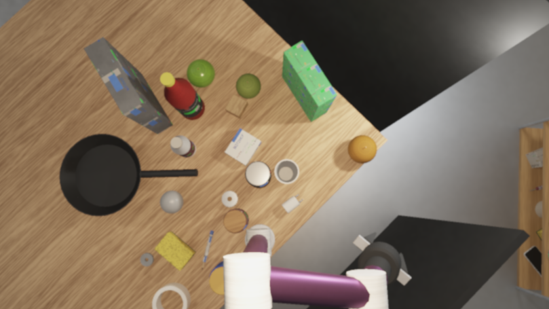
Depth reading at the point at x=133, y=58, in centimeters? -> 125.9 centimeters.
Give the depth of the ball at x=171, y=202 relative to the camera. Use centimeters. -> 114.5 centimeters.
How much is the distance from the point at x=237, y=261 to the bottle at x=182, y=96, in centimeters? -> 59.7 centimeters.
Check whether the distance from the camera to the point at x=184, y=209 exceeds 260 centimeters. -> No.
